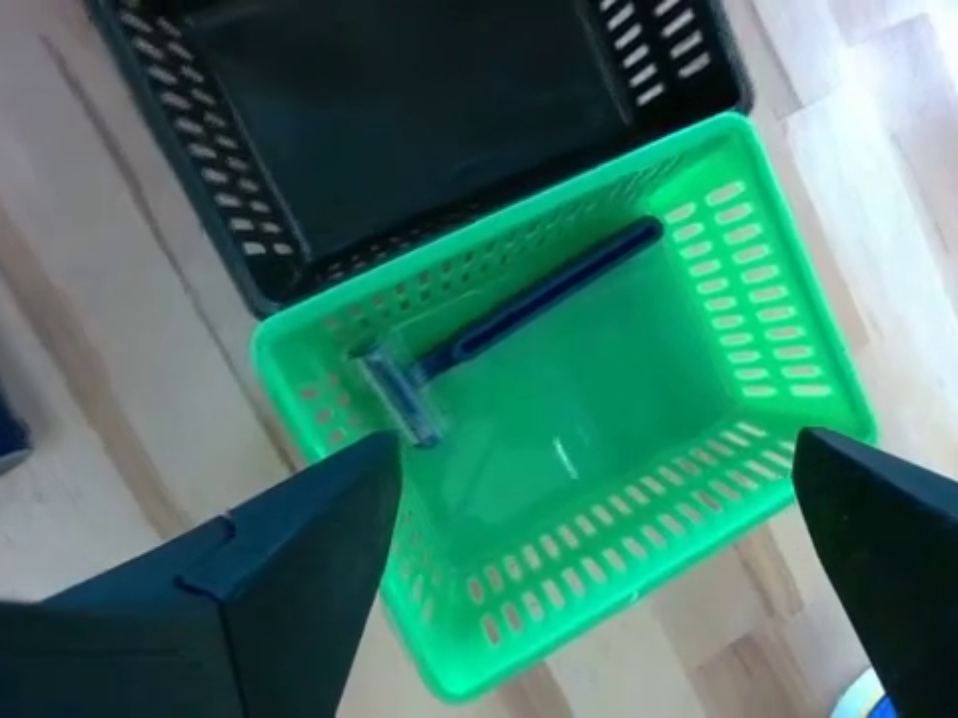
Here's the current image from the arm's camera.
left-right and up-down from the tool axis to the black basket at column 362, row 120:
7.4cm to the left and 5.5cm up
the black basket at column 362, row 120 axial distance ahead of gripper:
13.6cm
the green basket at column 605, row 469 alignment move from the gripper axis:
0.9cm to the right and 6.7cm down
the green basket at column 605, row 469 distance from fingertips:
13.5cm
